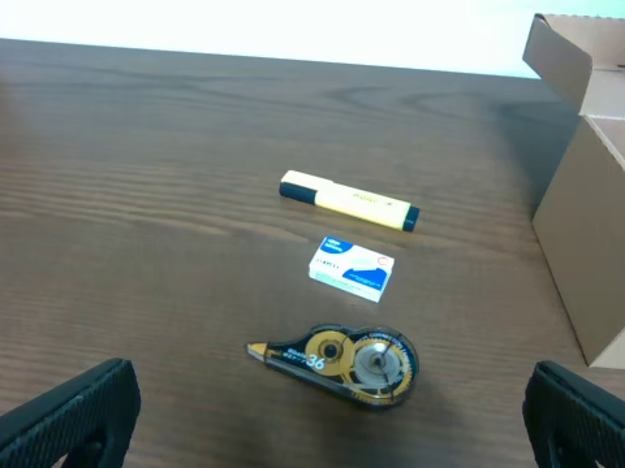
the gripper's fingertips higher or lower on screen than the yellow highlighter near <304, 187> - lower
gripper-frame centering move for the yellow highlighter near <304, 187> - 2.0 centimetres to the left and 4.7 centimetres down
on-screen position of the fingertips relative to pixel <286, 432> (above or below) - above
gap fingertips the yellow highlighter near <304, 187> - 26.6 centimetres
